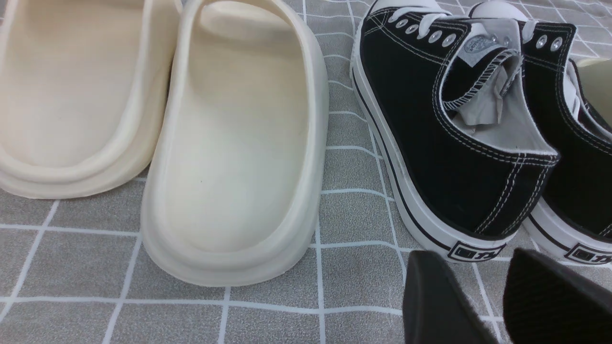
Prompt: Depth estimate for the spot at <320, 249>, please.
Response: approximately 28.2 centimeters

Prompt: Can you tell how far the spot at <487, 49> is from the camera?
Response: approximately 29.1 centimeters

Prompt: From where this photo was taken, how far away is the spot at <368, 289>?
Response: approximately 26.8 centimeters

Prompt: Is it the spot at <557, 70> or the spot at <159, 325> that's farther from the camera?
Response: the spot at <557, 70>

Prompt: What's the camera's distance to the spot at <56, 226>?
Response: approximately 26.1 centimeters

